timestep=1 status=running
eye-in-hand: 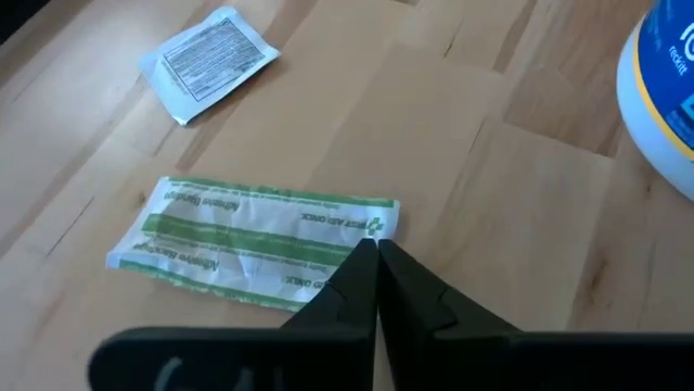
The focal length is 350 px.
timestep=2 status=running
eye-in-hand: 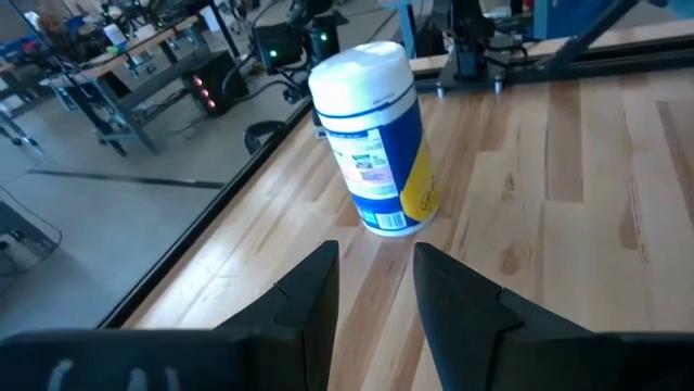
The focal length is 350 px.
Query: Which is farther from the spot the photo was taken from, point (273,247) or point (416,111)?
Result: point (273,247)
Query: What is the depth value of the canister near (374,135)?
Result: 35.4cm
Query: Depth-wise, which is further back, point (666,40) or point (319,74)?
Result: point (666,40)
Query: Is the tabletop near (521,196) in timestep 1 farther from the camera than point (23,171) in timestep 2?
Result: no
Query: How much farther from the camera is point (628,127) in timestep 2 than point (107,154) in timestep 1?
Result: 36.2cm
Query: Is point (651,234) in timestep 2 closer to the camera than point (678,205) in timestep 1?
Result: no
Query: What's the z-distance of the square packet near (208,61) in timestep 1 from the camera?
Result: 16.1cm
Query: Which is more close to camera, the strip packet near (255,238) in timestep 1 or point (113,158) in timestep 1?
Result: the strip packet near (255,238) in timestep 1
